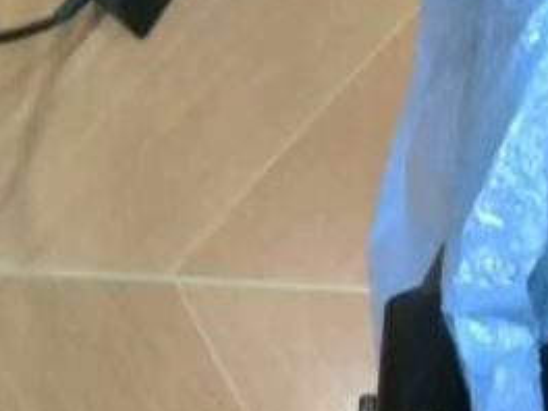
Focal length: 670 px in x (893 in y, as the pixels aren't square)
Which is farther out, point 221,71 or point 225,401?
point 221,71
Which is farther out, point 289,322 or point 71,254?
point 71,254
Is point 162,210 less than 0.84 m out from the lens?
yep
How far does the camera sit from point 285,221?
0.384 m
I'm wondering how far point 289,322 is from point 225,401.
0.046 m
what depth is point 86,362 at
0.401 m
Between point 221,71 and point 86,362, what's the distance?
0.147 m
